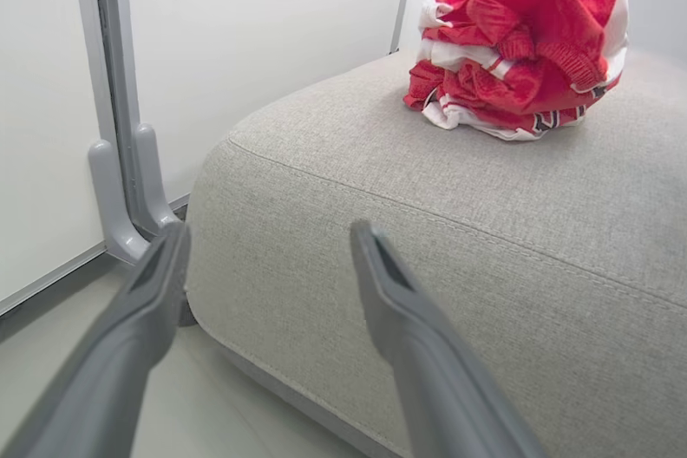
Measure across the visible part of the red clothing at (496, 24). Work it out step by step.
Actual size ≈ 15.8 cm
Endpoints: (421, 10), (626, 50)
Apparent size = √((626 - 421)² + (50 - 10)²) = 209 px
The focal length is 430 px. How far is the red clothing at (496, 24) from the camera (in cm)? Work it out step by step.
Depth = focal length · actual size / apparent size = 430 · 15.8 / 209 = 32.5 cm
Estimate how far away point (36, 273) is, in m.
0.58
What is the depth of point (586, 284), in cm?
25.2
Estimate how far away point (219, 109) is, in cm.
79.9
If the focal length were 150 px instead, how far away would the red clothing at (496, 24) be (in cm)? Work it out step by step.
Depth = focal length · actual size / apparent size = 150 · 15.8 / 209 = 11.3 cm
